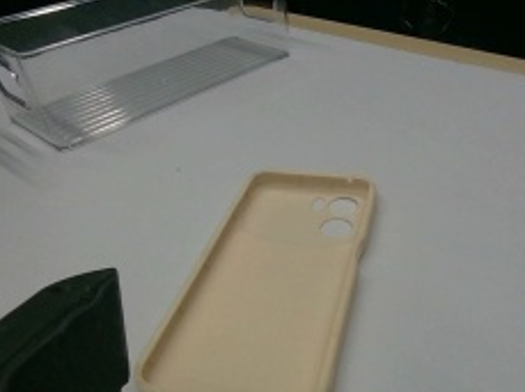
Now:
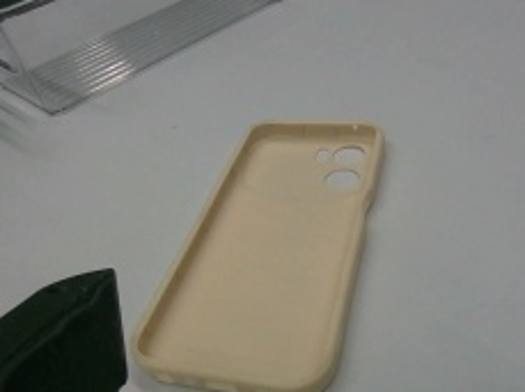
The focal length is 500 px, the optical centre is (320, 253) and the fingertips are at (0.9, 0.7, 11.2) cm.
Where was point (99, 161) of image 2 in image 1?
[106, 197]
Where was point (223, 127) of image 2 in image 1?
[225, 172]
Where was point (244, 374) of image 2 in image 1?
out of view
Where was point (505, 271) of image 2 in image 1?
[488, 317]
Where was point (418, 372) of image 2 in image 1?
out of view
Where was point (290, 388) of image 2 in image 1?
out of view
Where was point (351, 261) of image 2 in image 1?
[344, 304]
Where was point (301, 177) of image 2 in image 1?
[298, 224]
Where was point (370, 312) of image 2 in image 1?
[361, 352]
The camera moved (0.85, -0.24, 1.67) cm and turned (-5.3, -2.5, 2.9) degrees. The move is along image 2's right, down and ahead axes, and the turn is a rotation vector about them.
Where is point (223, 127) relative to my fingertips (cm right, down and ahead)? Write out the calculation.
Same point in image 1: (225, 172)
Lens distortion: small
Without the rotation = (225, 172) rotated by (5.3, 2.5, -2.9) degrees = (241, 129)
Parallax in x = 241 - 223 = 18 px
Pixels from centre = 241 - 320 = -79 px
Depth = (focal length × move right - pixels from centre × move ahead) / parallax = (500 × 0.85 - (-79) × 1.67) / 18 = (425 - (-131.93)) / 18 = 556.93 / 18 = 30.9 cm
Right of the camera = (x - centre x) × depth / focal length = (223 - 320) × 30.9 / 500 = -6.0 cm
Down from the camera = (y - centre y) × depth / focal length = (127 - 253) × 30.9 / 500 = -7.8 cm
From the fingertips = (right, down, depth) - fingertips = (-6.0, -7.8, 30.9) - (0.9, 0.7, 11.2) = (-6.9, -8.5, 19.7) cm
Is that point where the fingertips would close? no
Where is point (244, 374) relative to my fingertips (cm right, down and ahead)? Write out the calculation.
Same point in image 1: out of view, so can't triangulate
Depth by eye ≈ 17.9 cm
Right of the camera = (x - centre x) × depth / focal length = (244 - 320) × 17.9 / 500 = -2.7 cm
Down from the camera = (y - centre y) × depth / focal length = (374 - 253) × 17.9 / 500 = 4.3 cm
From the fingertips = (right, down, depth) - fingertips = (-2.7, 4.3, 17.9) - (0.9, 0.7, 11.2) = (-3.6, 3.6, 6.7) cm
Is that point where the fingertips would close? no
